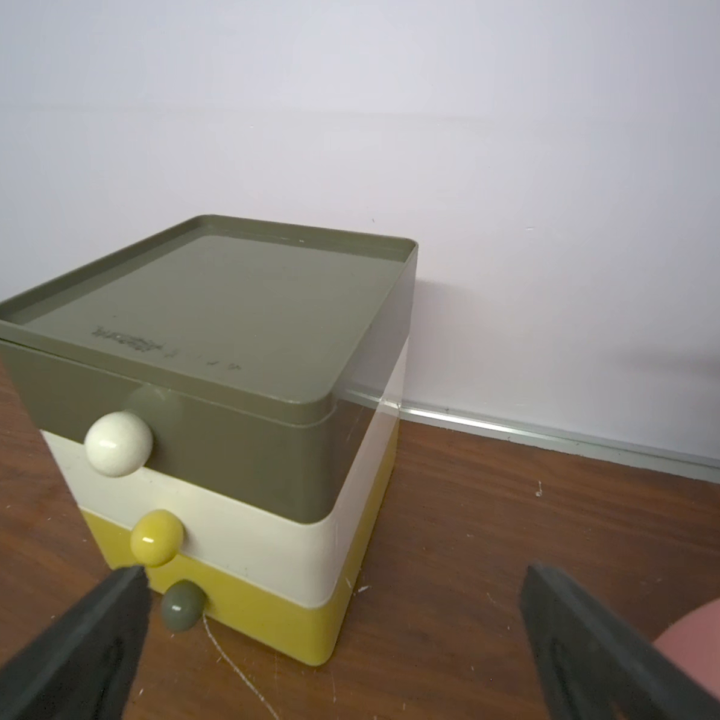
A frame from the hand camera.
Approach-axis distance from fingertips to the yellow knob, please. (Unit: millimeters)
97 millimetres
How far sideways must you move the gripper to be aligned with the yellow knob (millimeters)?
Left 91 millimetres
